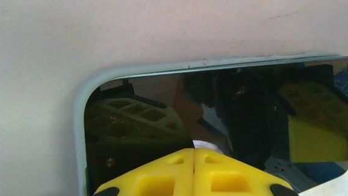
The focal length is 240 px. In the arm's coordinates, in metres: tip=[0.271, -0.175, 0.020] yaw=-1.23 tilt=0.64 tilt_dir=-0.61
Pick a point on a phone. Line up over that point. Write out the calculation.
Phone: at (239, 107)
Going straight down, the gripper lands at: (182, 151)
Gap right in the picture ≈ 0.024 m
Gap up in the picture ≈ 0.017 m
Picture right, in the arm's axes = (cos(yaw), sin(yaw)) = (cos(-1.23), sin(-1.23)) = (0.334, -0.942)
Picture up, in the arm's axes = (-sin(yaw), cos(yaw)) = (0.942, 0.334)
Move = gap right · picture right + gap up · picture up = 0.024 · (0.334, -0.942) + 0.017 · (0.942, 0.334) = (0.024, -0.017) m
New position = tip + move = (0.271, -0.175) + (0.024, -0.017) = (0.295, -0.192) m
Distance to move = √(0.024² + (-0.017)²) = 0.029 m
Lined up already (within 0.02 m)? 0.029 ≥ 0.02, so no
